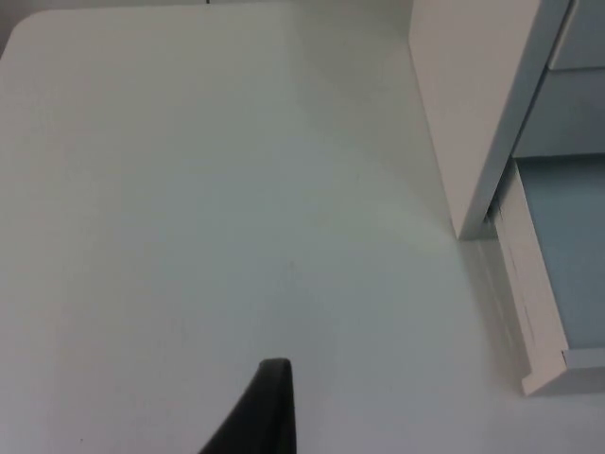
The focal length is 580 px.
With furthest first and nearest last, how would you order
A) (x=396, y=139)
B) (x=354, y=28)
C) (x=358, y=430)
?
(x=354, y=28) → (x=396, y=139) → (x=358, y=430)

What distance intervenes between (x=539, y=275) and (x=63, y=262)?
0.357 meters

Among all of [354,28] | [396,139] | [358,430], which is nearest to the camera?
[358,430]

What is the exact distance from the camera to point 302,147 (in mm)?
534

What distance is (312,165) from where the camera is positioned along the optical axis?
20.53 inches

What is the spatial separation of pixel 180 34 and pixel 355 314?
38.3cm

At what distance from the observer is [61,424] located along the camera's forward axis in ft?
1.288

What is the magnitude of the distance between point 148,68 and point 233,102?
0.342 ft

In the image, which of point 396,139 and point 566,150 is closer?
point 566,150

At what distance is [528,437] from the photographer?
38.2 cm

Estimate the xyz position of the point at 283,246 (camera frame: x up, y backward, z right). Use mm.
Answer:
(-7, -472, -19)

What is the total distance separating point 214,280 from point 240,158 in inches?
5.10

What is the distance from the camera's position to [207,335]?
1.403 feet

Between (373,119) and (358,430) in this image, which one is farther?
(373,119)

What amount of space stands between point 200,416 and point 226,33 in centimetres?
41.7

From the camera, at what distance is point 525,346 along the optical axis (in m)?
0.418

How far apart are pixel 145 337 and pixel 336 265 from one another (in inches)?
6.08

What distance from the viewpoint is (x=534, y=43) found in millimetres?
308

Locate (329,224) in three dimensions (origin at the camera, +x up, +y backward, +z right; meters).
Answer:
(0.011, -0.483, 0.019)

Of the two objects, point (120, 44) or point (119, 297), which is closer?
point (119, 297)

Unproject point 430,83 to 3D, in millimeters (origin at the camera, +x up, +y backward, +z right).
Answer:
(139, -527, 113)

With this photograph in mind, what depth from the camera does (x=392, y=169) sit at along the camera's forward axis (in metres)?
0.517

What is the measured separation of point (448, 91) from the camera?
47.0cm
